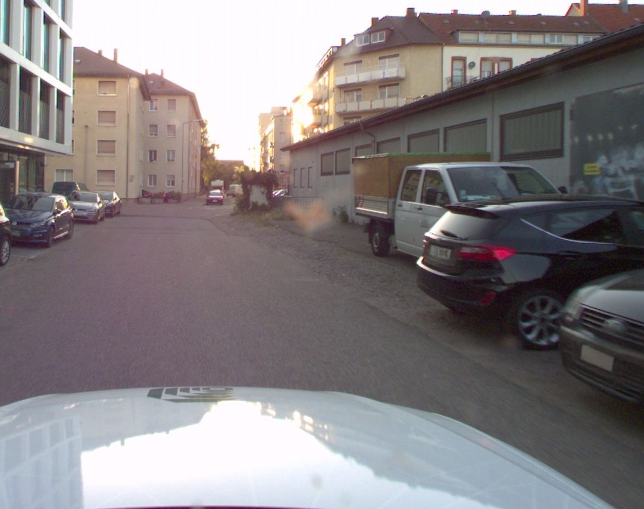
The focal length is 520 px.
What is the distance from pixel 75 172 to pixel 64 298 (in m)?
42.5

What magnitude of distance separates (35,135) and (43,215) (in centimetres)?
1216

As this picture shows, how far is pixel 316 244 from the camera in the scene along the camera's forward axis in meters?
14.5

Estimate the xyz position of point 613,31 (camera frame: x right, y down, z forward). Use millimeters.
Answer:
(4405, -3521, 9386)

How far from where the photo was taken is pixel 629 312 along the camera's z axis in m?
4.06

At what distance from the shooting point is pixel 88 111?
43.8 metres

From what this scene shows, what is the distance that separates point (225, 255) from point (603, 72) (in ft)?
26.0

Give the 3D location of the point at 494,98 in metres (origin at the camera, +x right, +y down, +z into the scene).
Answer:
(3.74, -3.55, 13.07)

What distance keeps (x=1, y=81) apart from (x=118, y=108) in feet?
89.4

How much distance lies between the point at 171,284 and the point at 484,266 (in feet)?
15.3

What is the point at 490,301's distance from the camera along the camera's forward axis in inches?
227

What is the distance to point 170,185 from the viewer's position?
62786 mm

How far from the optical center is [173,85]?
62244 mm

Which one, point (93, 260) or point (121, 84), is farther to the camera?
point (121, 84)

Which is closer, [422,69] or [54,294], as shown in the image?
[54,294]

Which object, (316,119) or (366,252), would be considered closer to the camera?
(366,252)

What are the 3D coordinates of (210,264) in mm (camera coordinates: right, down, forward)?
(-2318, 232, 10646)

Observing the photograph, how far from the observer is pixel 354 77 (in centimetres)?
5352

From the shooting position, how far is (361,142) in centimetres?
2081

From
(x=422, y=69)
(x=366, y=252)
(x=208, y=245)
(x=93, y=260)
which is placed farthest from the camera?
(x=422, y=69)

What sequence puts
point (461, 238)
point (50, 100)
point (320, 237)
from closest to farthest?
point (461, 238), point (320, 237), point (50, 100)

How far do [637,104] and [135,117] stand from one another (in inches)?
1687

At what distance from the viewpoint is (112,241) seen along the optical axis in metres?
15.0
